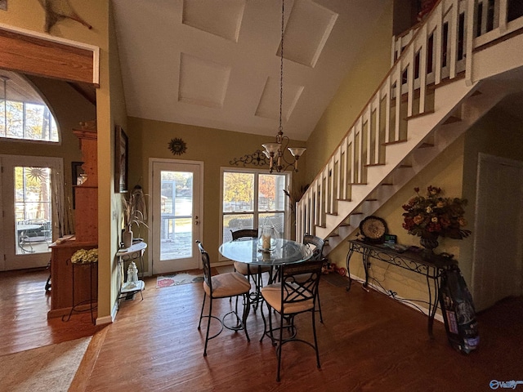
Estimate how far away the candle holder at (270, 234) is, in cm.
261.0
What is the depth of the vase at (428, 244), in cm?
252.3
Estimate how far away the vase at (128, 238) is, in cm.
295.9
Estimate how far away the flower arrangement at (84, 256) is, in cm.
254.1
